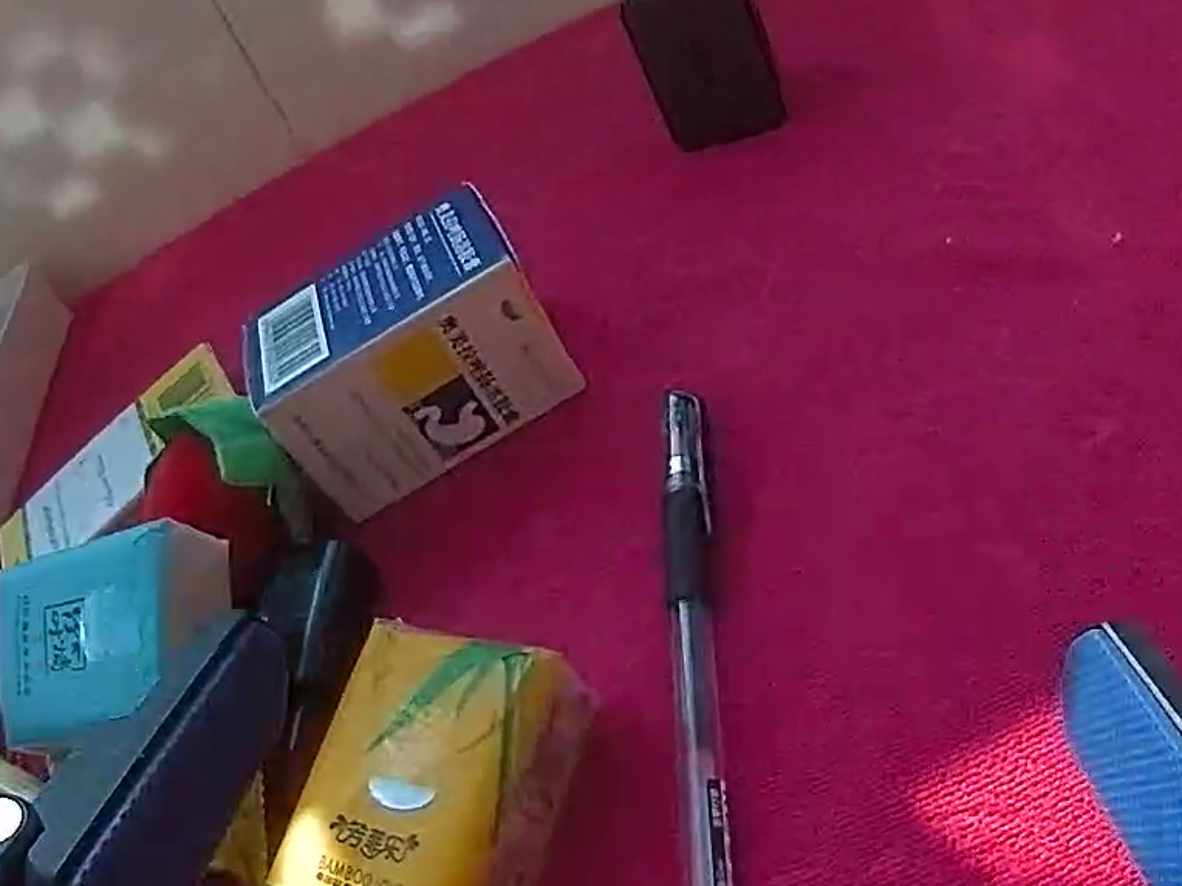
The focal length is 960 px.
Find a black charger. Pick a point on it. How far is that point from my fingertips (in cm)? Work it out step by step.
Where the fingertips would meet: at (678, 633), depth ≈ 12.9 cm
Black charger: at (701, 48), depth ≈ 30.6 cm
Ahead = object depth - fingertip depth = 30.6 - 12.9 = 17.7 cm
Right of the fingertips ≈ 0.9 cm
Down from the fingertips ≈ -14.4 cm
Straight-line distance = √(ahead² + right² + down²) = √(17.7² + 0.9² + (-14.4)²) = 22.8 cm
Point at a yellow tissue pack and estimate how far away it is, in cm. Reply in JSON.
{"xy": [418, 792], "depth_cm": 16.5}
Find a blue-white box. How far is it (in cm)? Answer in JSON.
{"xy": [413, 350], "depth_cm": 24.0}
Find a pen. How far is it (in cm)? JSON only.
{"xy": [696, 688], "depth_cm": 18.7}
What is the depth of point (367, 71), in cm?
44.6
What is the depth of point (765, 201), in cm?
30.2
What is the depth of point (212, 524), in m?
0.234
